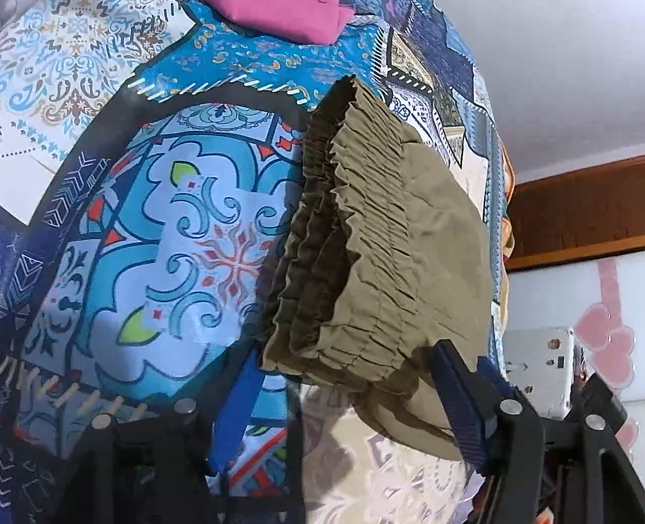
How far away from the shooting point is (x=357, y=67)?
0.29 meters

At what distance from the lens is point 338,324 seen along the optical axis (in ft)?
0.32

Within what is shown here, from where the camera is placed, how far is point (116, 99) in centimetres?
15.8

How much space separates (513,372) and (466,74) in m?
1.00

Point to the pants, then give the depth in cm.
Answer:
[397,264], 12.0 cm

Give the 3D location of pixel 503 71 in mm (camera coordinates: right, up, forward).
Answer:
(1014, 1114, 1306)

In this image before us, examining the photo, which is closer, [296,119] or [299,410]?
[299,410]

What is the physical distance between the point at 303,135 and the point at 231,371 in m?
0.14

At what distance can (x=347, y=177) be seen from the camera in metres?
0.13

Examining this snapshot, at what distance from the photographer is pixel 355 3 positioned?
1.163 feet

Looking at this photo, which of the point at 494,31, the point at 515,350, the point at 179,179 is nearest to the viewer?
the point at 179,179

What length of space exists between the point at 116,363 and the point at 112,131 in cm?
15.0

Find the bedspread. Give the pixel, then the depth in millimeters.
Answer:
(110,223), 119 millimeters

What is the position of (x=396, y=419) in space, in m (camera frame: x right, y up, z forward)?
(0.035, -0.076, 0.132)

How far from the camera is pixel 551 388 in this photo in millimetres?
777

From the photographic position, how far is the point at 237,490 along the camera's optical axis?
0.297 ft

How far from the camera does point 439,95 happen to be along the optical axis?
0.39 metres

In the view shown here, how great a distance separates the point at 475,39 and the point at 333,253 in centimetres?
176.1

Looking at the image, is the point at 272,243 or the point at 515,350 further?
the point at 515,350
